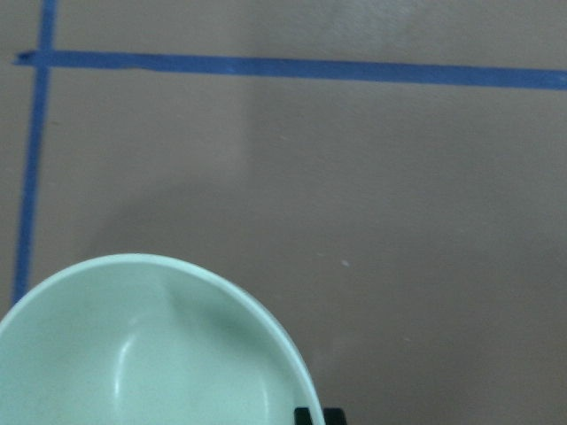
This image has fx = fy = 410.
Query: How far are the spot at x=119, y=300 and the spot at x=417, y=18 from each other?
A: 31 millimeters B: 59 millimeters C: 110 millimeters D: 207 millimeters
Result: D
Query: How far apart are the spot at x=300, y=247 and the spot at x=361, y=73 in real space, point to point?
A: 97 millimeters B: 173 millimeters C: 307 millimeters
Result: A
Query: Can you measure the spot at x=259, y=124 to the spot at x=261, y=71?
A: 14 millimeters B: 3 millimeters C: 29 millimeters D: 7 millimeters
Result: C
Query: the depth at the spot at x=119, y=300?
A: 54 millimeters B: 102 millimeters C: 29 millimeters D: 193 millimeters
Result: D
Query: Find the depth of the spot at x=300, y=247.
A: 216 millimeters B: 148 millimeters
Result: A
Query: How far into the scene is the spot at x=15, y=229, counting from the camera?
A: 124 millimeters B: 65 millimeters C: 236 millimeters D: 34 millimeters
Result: C
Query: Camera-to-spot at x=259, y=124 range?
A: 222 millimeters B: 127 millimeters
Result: A
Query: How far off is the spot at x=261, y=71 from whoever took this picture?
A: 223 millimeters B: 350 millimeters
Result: A
